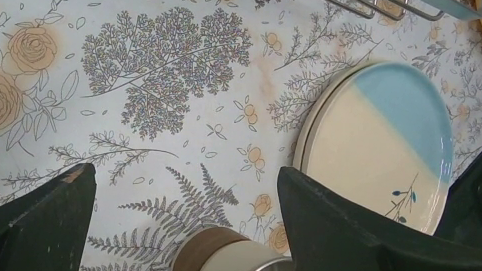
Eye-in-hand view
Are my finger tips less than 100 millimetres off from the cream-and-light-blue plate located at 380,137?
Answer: nope
